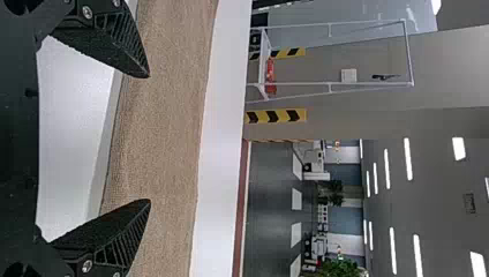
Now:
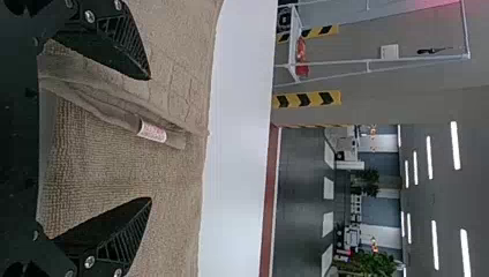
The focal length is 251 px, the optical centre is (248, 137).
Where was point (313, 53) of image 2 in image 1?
[281, 73]
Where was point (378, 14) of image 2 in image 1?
[339, 41]
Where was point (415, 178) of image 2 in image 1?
[375, 188]
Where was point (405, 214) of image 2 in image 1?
[367, 222]
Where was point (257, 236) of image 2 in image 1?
[229, 250]
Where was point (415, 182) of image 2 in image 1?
[375, 192]
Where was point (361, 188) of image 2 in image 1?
[327, 198]
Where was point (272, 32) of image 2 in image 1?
[244, 70]
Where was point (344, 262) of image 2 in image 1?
[311, 272]
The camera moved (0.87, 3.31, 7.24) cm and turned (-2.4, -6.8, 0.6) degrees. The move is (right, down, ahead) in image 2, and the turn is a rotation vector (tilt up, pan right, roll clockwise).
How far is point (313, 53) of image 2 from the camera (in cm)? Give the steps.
Match in image 1: (281, 73)
Lens distortion: small
Without the rotation = (281, 73) rotated by (2.4, 6.8, -0.6) degrees = (312, 60)
Shift in y = 60 - 53 = 7 px, too small to triangulate
Estimated depth: about 220.9 cm
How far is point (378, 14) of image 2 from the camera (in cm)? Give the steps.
Match in image 1: (339, 41)
Lens distortion: small
Without the rotation = (339, 41) rotated by (2.4, 6.8, -0.6) degrees = (375, 22)
Shift in y = 22 - 14 = 8 px, too small to triangulate
Estimated depth: about 203.2 cm
